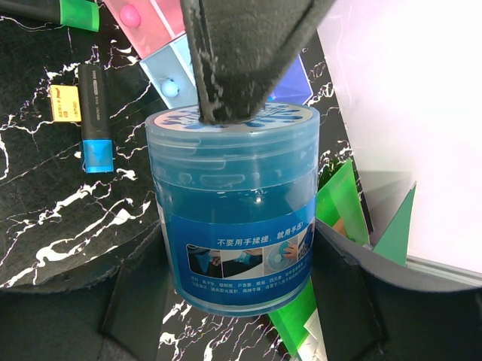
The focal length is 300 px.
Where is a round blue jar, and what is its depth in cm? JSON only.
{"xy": [236, 183], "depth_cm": 8.7}
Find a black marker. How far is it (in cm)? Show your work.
Location: (98, 144)
Endpoints: (92, 65), (99, 171)
Size in pixels = sqrt((99 - 92)^2 + (171 - 65)^2) = 106 px
Real size ≈ 10.5 cm
Depth = focal length * real size / size in pixels = 300 * 10.5 / 106 = 29.7 cm
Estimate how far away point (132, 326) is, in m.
0.086
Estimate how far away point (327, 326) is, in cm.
10.7
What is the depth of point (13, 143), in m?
0.259
